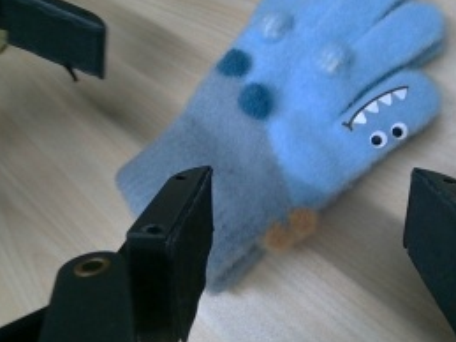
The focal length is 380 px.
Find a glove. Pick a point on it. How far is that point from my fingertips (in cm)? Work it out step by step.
Where the fingertips would meet: pixel (302, 188), depth ≈ 11.2 cm
Glove: pixel (314, 104), depth ≈ 13.5 cm
Forward = object depth - fingertip depth = 13.5 - 11.2 = 2.3 cm
Right of the fingertips ≈ 0.6 cm
Down from the fingertips ≈ -2.8 cm
Total distance = √(forward² + right² + down²) = √(2.3² + 0.6² + (-2.8)²) = 3.7 cm
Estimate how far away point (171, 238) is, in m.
0.07
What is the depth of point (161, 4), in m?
0.21
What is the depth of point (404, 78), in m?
0.13
